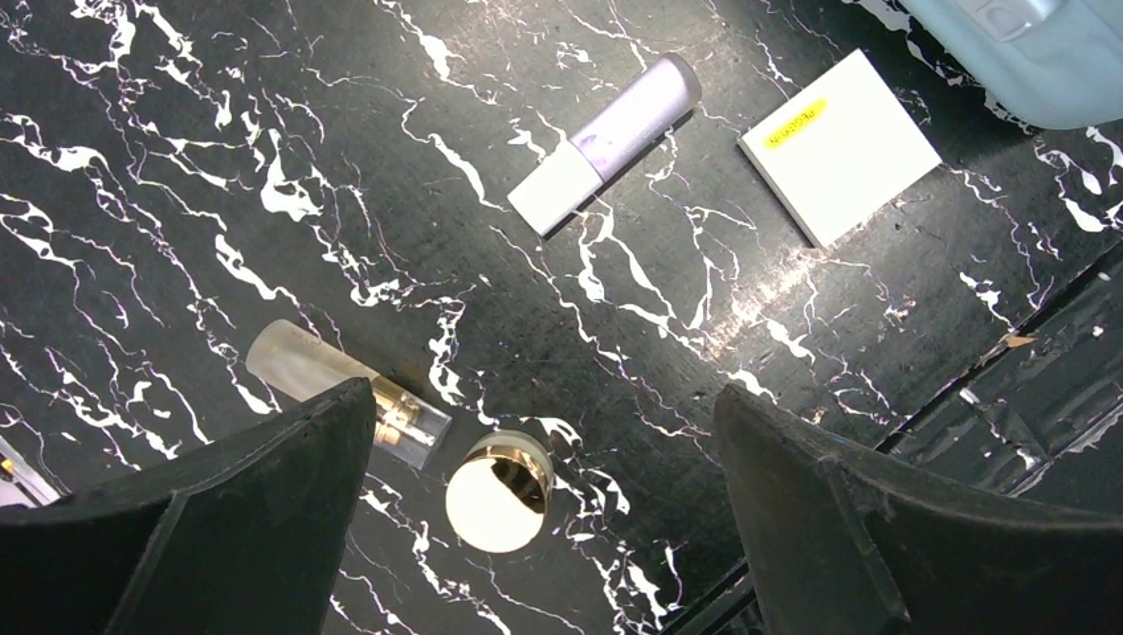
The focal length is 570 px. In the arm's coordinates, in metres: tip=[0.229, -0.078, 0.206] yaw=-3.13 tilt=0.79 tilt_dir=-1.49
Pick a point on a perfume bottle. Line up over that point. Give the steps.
Perfume bottle: pixel (294, 360)
Going straight down, the gripper lands at: (567, 325)
Offset right in the picture ~ -0.153 m
Offset up in the picture ~ -0.019 m
Picture right, in the arm's axes = (cos(yaw), sin(yaw)) = (cos(-3.13), sin(-3.13)) = (-1.000, -0.012)
Picture up, in the arm's axes = (-sin(yaw), cos(yaw)) = (0.012, -1.000)
Move = offset right * picture right + offset up * picture up = -0.153 * (-1.000, -0.012) + (-0.019) * (0.012, -1.000) = (0.153, 0.021) m
Target = tip + move = (0.229, -0.078) + (0.153, 0.021) = (0.382, -0.057) m
Length of the move = sqrt(0.153**2 + 0.021**2) = 0.154 m
Lined up to begin with (within 0.02 m)? 0.154 >= 0.02, so no
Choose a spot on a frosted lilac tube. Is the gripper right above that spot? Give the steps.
Frosted lilac tube: pixel (661, 95)
Going straight down, the gripper lands at: (567, 325)
Offset right in the picture ~ 0.049 m
Offset up in the picture ~ 0.123 m
Picture right, in the arm's axes = (cos(yaw), sin(yaw)) = (cos(-3.13), sin(-3.13)) = (-1.000, -0.012)
Picture up, in the arm's axes = (-sin(yaw), cos(yaw)) = (0.012, -1.000)
Move = offset right * picture right + offset up * picture up = 0.049 * (-1.000, -0.012) + 0.123 * (0.012, -1.000) = (-0.048, -0.124) m
Target = tip + move = (0.229, -0.078) + (-0.048, -0.124) = (0.181, -0.202) m
Length of the move = sqrt((-0.048)**2 + (-0.124)**2) = 0.133 m
Lined up (within 0.02 m)? 0.133 >= 0.02, so no
